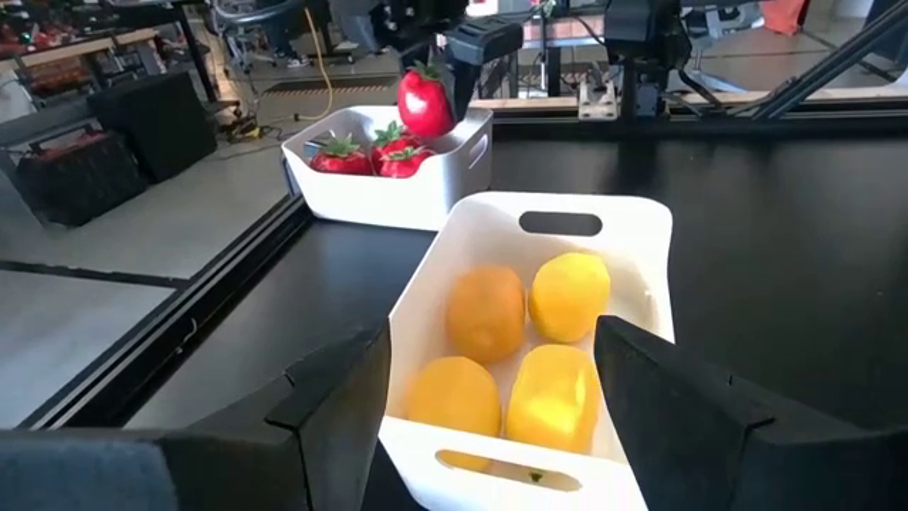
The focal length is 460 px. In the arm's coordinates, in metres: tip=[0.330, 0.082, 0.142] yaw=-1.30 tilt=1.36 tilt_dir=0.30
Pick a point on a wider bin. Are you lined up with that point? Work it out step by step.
Wider bin: pixel (427, 290)
Spot straight below the gripper: below the image
Offset right in the image: about -0.039 m
Offset up in the image: about 0.137 m
Image right, in the arm's axes = (cos(yaw), sin(yaw)) = (cos(-1.30), sin(-1.30)) = (0.267, -0.964)
Image up, in the arm's axes = (-sin(yaw), cos(yaw)) = (0.964, 0.267)
Move = offset right * image right + offset up * image up = -0.039 * (0.267, -0.964) + 0.137 * (0.964, 0.267) = (0.122, 0.074) m
Target = tip + move = (0.330, 0.082) + (0.122, 0.074) = (0.452, 0.156) m
Distance to move = sqrt(0.122^2 + 0.074^2) = 0.143 m
Lined up (within 0.02 m)? 0.143 >= 0.02, so no
